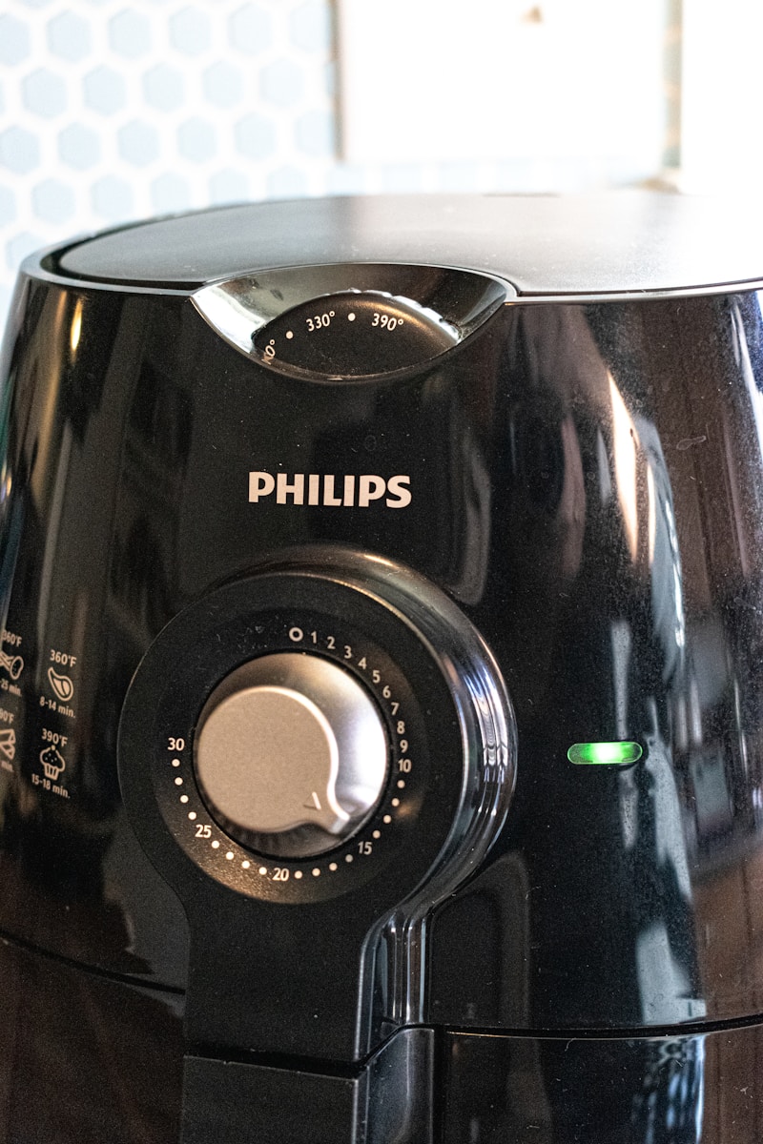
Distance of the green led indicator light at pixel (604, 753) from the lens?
56.3 cm

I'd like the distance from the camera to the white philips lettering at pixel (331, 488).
56.8 cm

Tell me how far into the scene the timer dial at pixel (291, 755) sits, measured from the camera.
53.3 cm

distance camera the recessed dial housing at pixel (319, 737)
53.2 cm

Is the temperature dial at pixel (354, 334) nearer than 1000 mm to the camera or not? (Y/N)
Y

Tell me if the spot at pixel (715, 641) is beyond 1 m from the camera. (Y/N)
N

